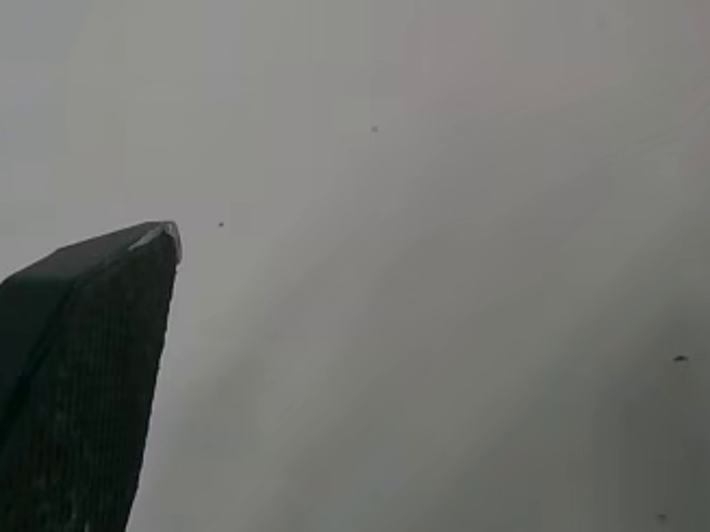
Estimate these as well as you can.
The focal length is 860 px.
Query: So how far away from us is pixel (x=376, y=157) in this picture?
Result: 18.3 centimeters
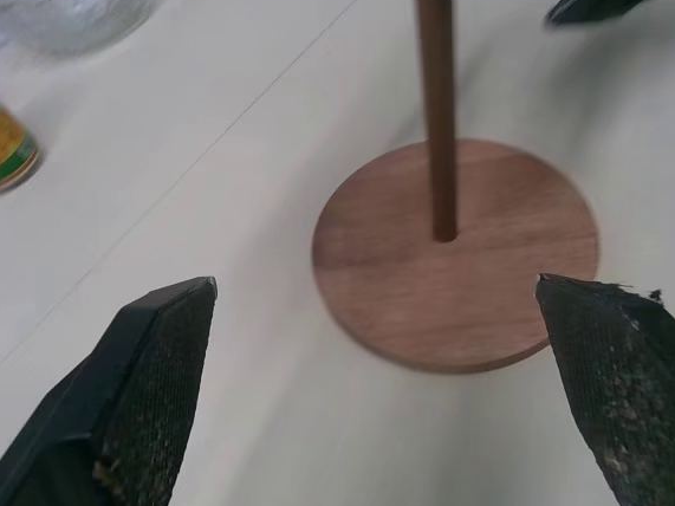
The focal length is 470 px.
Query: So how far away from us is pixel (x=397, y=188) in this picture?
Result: 25.9 centimeters
